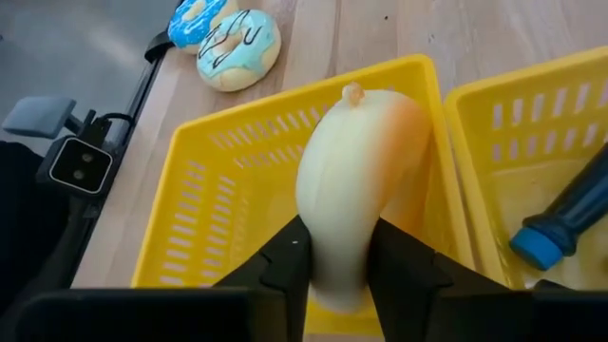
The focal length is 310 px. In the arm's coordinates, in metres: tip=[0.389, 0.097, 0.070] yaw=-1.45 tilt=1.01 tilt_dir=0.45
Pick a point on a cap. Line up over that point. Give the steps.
Cap: at (533, 246)
Spot straight below the gripper: (335, 225)
Error right in the picture: about 0.063 m
Error up in the picture: about -0.004 m
Picture right, in the arm's axes = (cos(yaw), sin(yaw)) = (cos(-1.45), sin(-1.45)) = (0.121, -0.993)
Picture up, in the arm's axes = (-sin(yaw), cos(yaw)) = (0.993, 0.121)
Move = error right * picture right + error up * picture up = 0.063 * (0.121, -0.993) + (-0.004) * (0.993, 0.121) = (0.004, -0.063) m
New position = tip + move = (0.389, 0.097) + (0.004, -0.063) = (0.393, 0.034) m
Length of the move = sqrt(0.004^2 + (-0.063)^2) = 0.063 m
Lined up before the move (within 0.02 m)? 0.063 >= 0.02, so no
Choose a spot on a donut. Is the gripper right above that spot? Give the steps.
Donut: at (241, 44)
Spot straight below the gripper: (335, 225)
Error right in the picture: about -0.082 m
Error up in the picture: about 0.185 m
Picture right, in the arm's axes = (cos(yaw), sin(yaw)) = (cos(-1.45), sin(-1.45)) = (0.121, -0.993)
Picture up, in the arm's axes = (-sin(yaw), cos(yaw)) = (0.993, 0.121)
Move = error right * picture right + error up * picture up = -0.082 * (0.121, -0.993) + 0.185 * (0.993, 0.121) = (0.174, 0.104) m
New position = tip + move = (0.389, 0.097) + (0.174, 0.104) = (0.563, 0.201) m
Length of the move = sqrt(0.174^2 + 0.104^2) = 0.203 m
Lined up (within 0.02 m)? 0.203 >= 0.02, so no
